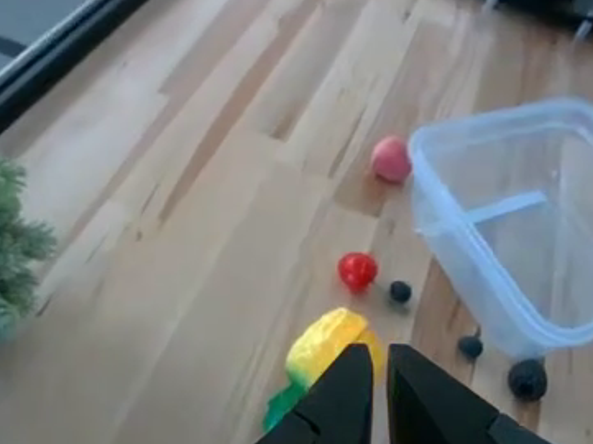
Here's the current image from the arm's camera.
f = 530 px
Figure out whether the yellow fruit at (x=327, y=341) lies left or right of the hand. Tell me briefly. It's left for the yellow fruit at (x=327, y=341).
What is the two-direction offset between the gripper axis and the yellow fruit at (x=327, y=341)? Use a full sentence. The gripper should go 1.7 centimeters to the left and 7.1 centimeters down.
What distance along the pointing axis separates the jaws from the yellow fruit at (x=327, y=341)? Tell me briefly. Approx. 15.6 centimeters.
